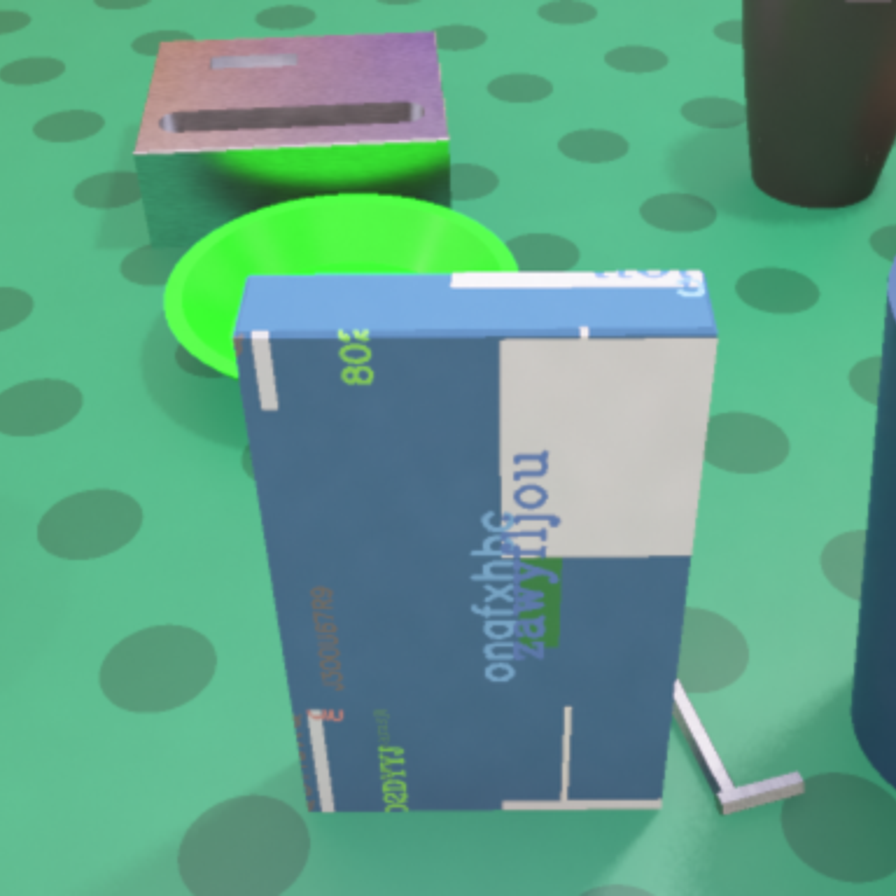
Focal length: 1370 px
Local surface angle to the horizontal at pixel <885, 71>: 82 degrees
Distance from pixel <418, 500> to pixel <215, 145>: 9 in
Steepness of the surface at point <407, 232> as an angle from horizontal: 51 degrees
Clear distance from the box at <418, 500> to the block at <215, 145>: 8 in
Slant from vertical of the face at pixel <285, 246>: 39 degrees
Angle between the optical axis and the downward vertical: 50 degrees
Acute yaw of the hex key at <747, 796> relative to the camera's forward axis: 14 degrees
